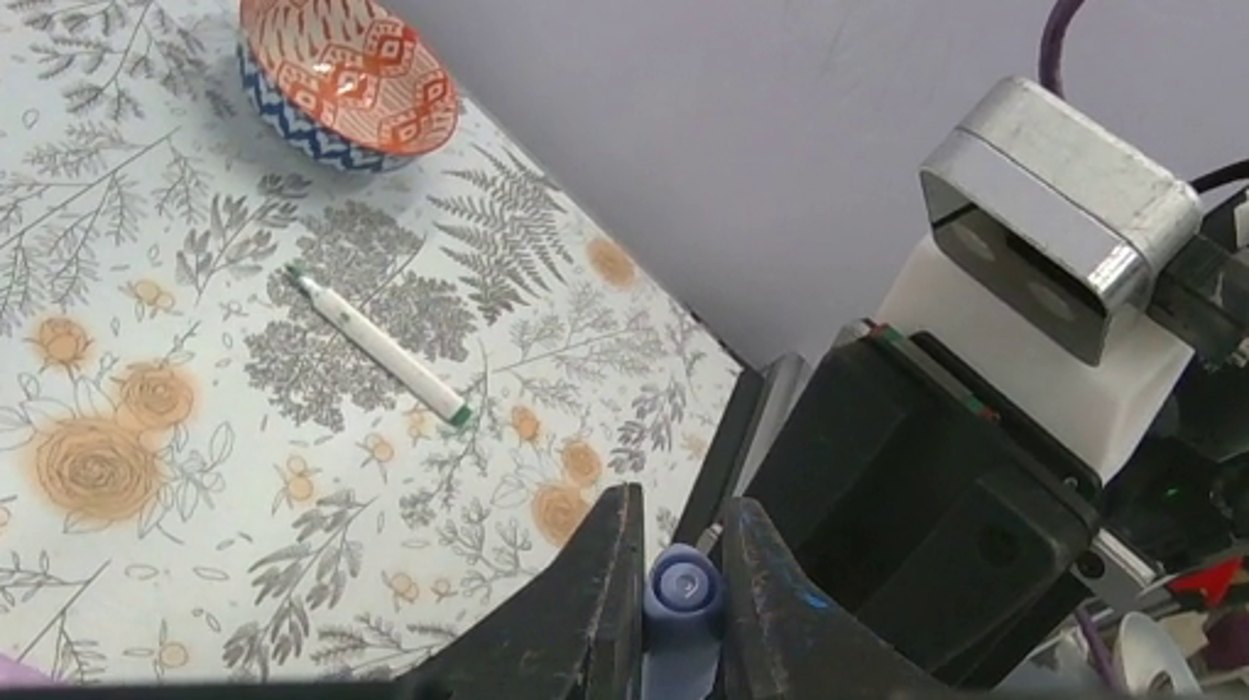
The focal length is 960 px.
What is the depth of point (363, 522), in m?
0.426
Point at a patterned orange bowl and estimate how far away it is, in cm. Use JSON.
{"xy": [339, 74], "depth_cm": 53.7}
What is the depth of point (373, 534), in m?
0.426
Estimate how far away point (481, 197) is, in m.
0.599
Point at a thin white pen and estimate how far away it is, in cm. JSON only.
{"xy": [334, 307], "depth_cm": 46.5}
